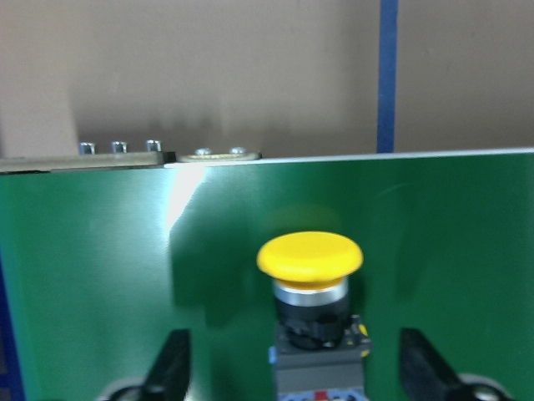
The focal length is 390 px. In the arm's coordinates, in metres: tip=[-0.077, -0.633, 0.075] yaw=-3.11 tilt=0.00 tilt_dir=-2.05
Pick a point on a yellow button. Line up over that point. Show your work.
Yellow button: at (306, 256)
Spot straight below the gripper: (299, 340)
Error right in the image ≈ 0.003 m
Error up in the image ≈ 0.037 m
Image right, in the arm's axes = (cos(yaw), sin(yaw)) = (cos(-3.11), sin(-3.11)) = (-1.000, -0.032)
Image up, in the arm's axes = (-sin(yaw), cos(yaw)) = (0.032, -1.000)
Move = error right × image right + error up × image up = 0.003 × (-1.000, -0.032) + 0.037 × (0.032, -1.000) = (-0.002, -0.037) m
New position = tip + move = (-0.077, -0.633) + (-0.002, -0.037) = (-0.079, -0.670) m
Distance to move = √((-0.002)² + (-0.037)²) = 0.037 m
Already lined up (within 0.02 m)? 0.037 ≥ 0.02, so no
